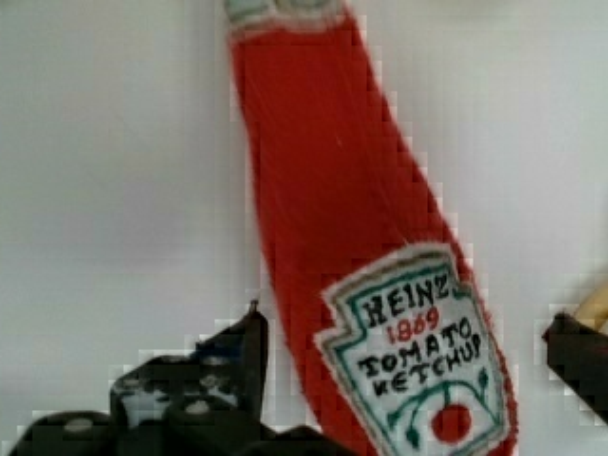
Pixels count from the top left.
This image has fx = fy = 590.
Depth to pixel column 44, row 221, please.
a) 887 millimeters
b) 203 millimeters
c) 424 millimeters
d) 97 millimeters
b)
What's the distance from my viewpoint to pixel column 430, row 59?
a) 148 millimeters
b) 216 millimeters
b)
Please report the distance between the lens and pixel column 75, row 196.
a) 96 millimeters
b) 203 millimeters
b)
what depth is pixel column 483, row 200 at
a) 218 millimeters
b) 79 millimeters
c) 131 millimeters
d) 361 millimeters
a)
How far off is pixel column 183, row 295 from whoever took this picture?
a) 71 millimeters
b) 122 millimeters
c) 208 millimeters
c)
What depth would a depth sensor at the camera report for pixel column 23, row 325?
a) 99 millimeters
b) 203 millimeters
b)
